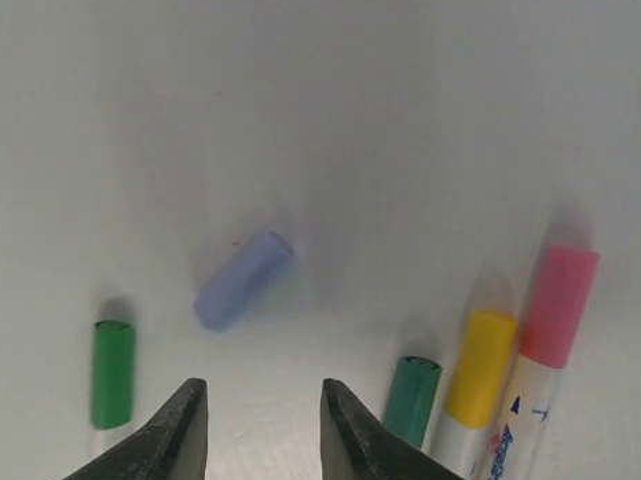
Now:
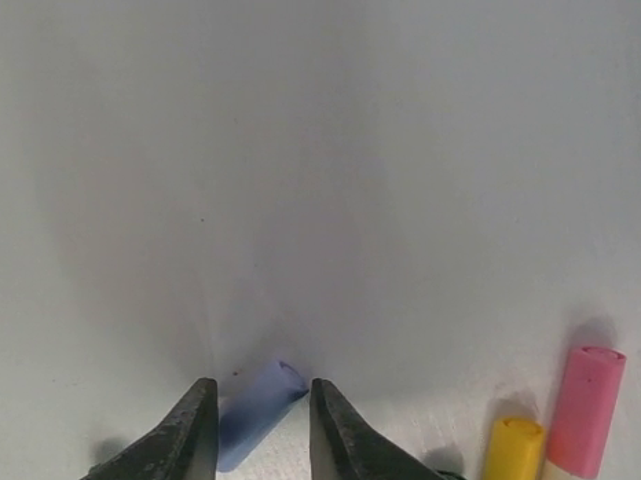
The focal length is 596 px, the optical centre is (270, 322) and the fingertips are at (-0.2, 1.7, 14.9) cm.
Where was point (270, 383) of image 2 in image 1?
[260, 251]
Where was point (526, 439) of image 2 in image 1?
[501, 328]
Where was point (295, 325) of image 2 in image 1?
[289, 198]
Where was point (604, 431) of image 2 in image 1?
[574, 321]
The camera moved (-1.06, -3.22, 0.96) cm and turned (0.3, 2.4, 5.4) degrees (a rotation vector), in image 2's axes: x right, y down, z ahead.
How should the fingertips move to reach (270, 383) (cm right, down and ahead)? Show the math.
Match in image 1: (260, 251)
Lens distortion: small
Without the rotation = (260, 251) rotated by (-0.3, -2.4, -5.4) degrees = (229, 256)
Shift in y = 256 - 383 = -127 px
Pixels from centre = 256 - 322 = -66 px
Depth = (focal length * move down - pixels from centre * move ahead) / shift = (596 * (-3.22) - (-66) * 0.96) / (-127) = (-1919.12 - (-63.36)) / (-127) = -1855.76 / (-127) = 14.6 cm
Right of the camera = (x - centre x) * depth / focal length = (270 - 270) * 14.6 / 596 = 0.0 cm
Down from the camera = (y - centre y) * depth / focal length = (383 - 322) * 14.6 / 596 = 1.5 cm
From the fingertips = (right, down, depth) - fingertips = (0.0, 1.5, 14.6) - (-0.2, 1.7, 14.9) = (0.2, -0.2, -0.3) cm
Between the fingers? yes
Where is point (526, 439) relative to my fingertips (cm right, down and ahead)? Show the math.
Match in image 1: (501, 328)
Lens distortion: small
Without the rotation = (501, 328) rotated by (-0.3, -2.4, -5.4) degrees = (472, 311)
Shift in y = 311 - 439 = -128 px
Pixels from centre = 311 - 322 = -11 px
Depth = (focal length * move down - pixels from centre * move ahead) / shift = (596 * (-3.22) - (-11) * 0.96) / (-128) = (-1919.12 - (-10.56)) / (-128) = -1908.56 / (-128) = 14.9 cm
Right of the camera = (x - centre x) * depth / focal length = (526 - 270) * 14.9 / 596 = 6.4 cm
Down from the camera = (y - centre y) * depth / focal length = (439 - 322) * 14.9 / 596 = 2.9 cm
From the fingertips = (right, down, depth) - fingertips = (6.4, 2.9, 14.9) - (-0.2, 1.7, 14.9) = (6.6, 1.2, 0.0) cm
Between the fingers? no
